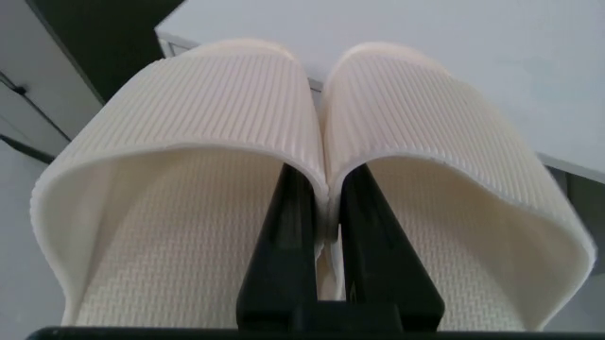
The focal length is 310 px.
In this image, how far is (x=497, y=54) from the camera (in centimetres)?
33.8

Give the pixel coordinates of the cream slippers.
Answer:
(189, 123)

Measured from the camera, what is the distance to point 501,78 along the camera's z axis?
322mm

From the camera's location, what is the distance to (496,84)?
1.048 feet

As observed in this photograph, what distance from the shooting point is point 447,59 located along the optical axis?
334 millimetres

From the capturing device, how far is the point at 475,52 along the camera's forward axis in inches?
13.36

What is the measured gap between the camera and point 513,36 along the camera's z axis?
352 millimetres

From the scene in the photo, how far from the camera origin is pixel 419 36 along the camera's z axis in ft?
1.162
